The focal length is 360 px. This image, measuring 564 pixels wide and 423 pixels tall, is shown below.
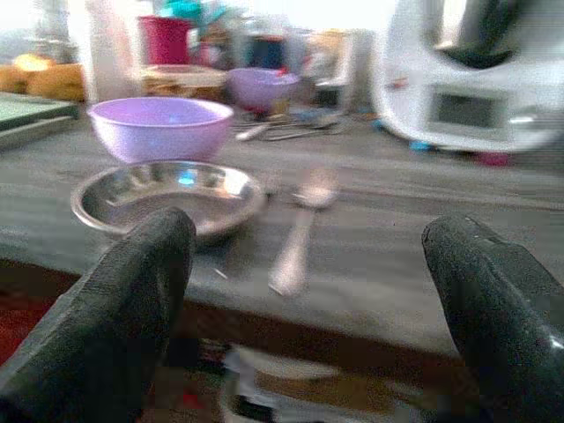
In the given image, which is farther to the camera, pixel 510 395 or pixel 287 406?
pixel 287 406

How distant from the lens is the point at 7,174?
339 millimetres

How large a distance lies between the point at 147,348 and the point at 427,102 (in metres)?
0.562

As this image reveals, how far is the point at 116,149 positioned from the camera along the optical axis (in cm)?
33.5

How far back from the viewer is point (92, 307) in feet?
0.190

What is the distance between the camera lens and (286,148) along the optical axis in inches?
19.22

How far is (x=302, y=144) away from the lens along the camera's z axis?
0.513 m

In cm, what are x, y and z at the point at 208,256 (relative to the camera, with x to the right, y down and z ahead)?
(-4.9, 3.4, 24.4)

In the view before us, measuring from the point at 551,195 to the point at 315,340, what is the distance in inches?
14.49

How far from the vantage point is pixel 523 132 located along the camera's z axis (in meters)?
0.494

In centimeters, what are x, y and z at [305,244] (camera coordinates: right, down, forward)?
(2.0, 2.8, 26.7)

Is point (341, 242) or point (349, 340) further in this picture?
point (341, 242)

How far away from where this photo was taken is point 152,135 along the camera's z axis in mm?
312

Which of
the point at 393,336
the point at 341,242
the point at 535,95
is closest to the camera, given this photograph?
the point at 393,336

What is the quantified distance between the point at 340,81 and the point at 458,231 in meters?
0.671

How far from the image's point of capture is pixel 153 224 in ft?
0.275

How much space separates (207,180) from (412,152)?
34.1cm

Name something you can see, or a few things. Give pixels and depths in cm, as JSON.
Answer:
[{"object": "metal spoon", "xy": [300, 225], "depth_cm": 29.2}]
